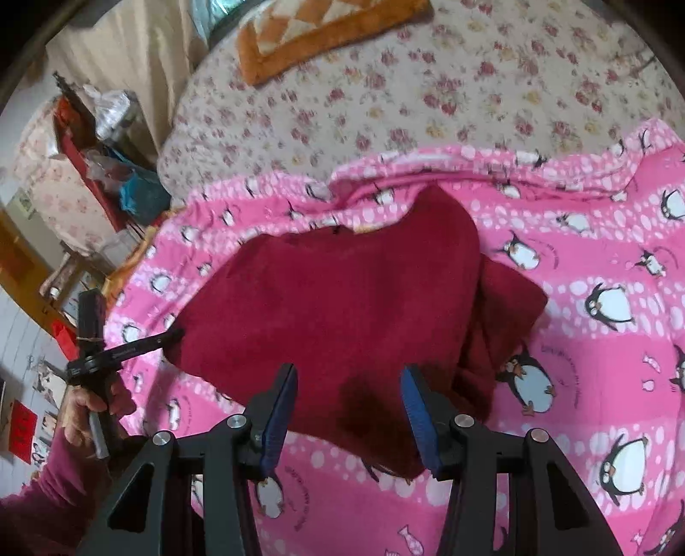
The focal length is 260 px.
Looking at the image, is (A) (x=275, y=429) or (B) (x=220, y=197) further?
(B) (x=220, y=197)

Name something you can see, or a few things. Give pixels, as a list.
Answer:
- orange cushion (325, 30)
- floral bedspread (471, 77)

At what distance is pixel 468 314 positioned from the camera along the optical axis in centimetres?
16.3

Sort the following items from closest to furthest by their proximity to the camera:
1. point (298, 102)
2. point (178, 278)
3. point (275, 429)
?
point (275, 429) < point (298, 102) < point (178, 278)

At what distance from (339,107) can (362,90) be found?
0.167 feet

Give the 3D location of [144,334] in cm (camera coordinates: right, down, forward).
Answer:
(-41.1, 6.4, 42.8)

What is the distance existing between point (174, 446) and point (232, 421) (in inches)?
0.88

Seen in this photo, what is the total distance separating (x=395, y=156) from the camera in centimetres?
31.9

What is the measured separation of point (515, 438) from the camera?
0.066 meters

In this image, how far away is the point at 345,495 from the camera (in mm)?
151

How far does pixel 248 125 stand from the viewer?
1.517ft

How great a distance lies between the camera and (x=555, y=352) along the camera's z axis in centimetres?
14.8

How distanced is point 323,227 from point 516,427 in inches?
13.55

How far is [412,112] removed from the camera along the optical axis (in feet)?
1.029

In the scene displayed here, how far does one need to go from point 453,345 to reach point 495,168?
26.1 centimetres

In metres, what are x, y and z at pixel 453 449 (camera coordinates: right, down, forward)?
(0.033, 0.044, 0.066)

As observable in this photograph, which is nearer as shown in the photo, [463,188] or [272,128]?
[463,188]

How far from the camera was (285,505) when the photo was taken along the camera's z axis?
6.30 inches
